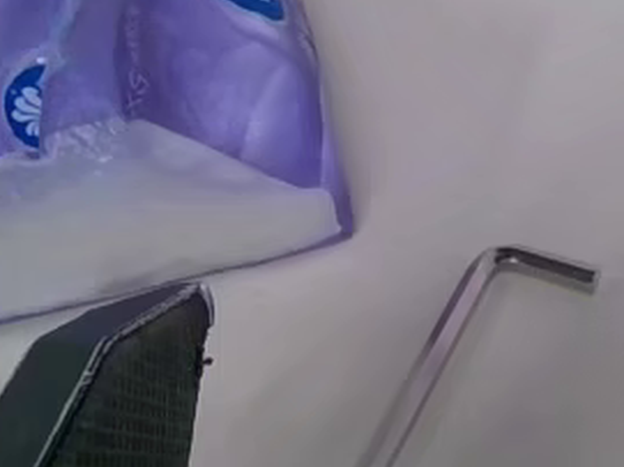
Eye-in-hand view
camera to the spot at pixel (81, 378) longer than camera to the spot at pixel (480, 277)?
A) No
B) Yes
A)

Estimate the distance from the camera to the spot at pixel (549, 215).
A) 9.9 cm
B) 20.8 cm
B)

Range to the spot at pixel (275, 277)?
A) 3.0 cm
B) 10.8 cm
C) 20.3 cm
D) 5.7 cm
C)

